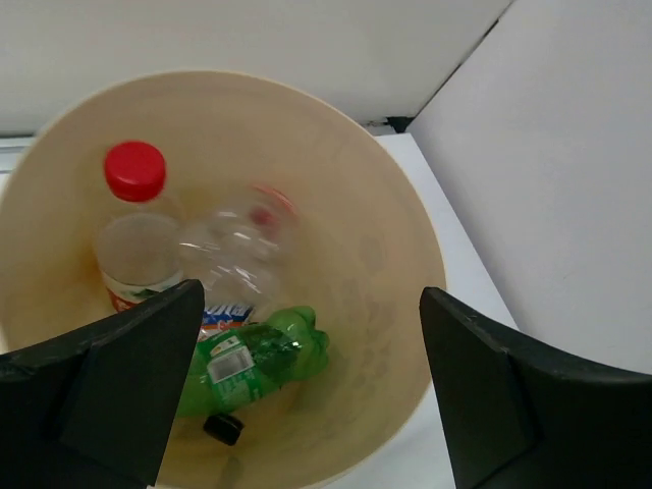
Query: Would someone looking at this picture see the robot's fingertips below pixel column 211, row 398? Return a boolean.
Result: false
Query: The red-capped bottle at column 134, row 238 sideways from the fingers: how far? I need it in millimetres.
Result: 116 millimetres left
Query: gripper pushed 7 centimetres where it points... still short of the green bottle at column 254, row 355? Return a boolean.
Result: false
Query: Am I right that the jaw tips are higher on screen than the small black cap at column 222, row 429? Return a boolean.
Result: true
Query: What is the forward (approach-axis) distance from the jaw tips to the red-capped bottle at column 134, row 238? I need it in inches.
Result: 3.2 inches
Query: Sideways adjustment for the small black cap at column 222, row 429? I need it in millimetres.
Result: 70 millimetres left
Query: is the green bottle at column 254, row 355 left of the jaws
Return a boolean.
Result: true
